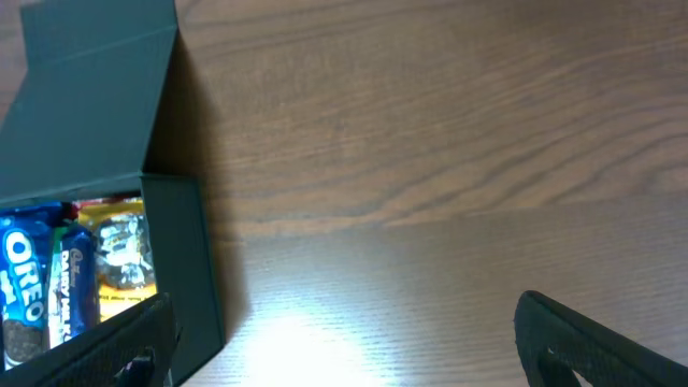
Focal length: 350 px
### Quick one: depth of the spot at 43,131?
34 cm

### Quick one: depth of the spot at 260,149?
35 cm

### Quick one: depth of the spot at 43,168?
32 cm

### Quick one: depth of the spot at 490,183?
31 cm

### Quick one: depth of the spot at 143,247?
32 cm

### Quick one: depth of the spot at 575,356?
7 cm

